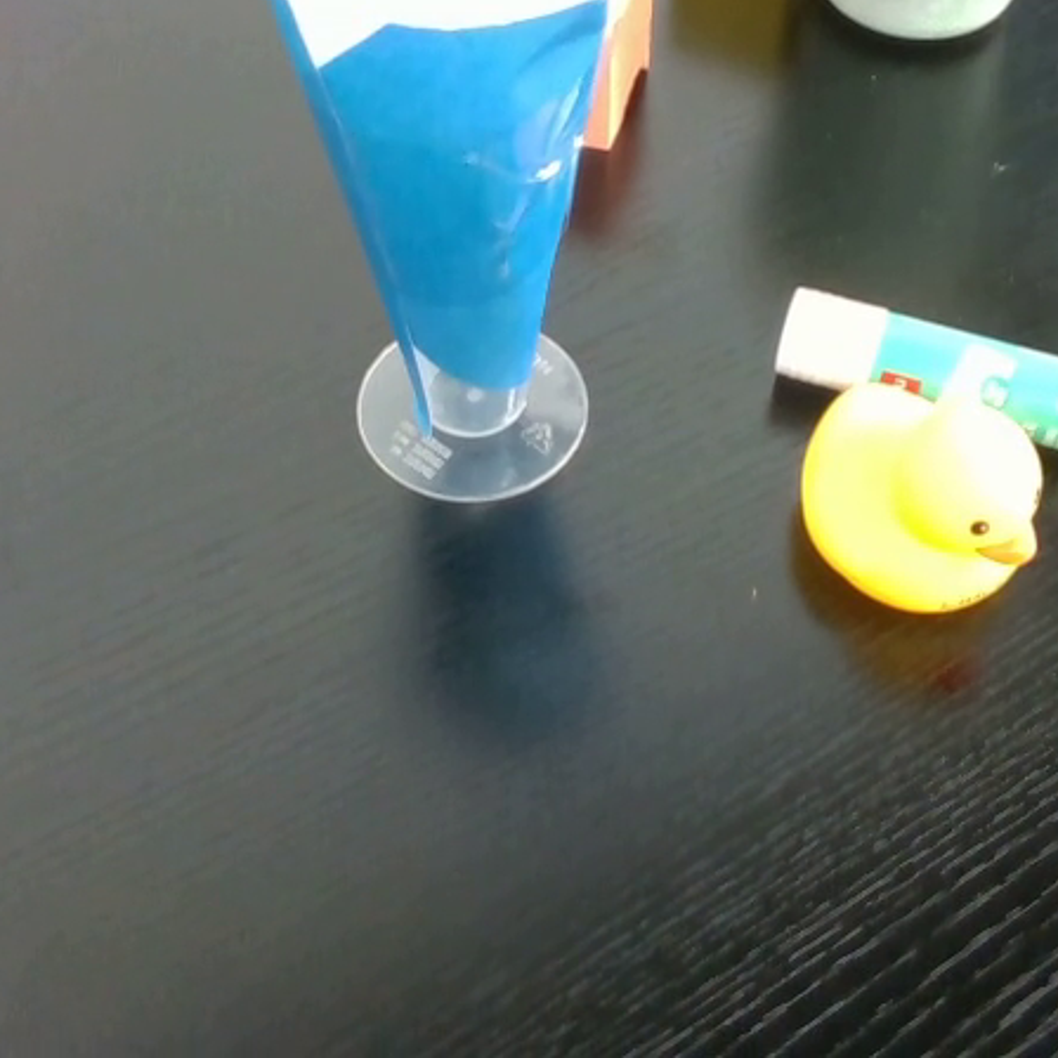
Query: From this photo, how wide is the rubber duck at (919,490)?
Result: That'd be about 2.0 inches.
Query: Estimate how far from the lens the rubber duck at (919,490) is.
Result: Somewhere near 11.4 inches.
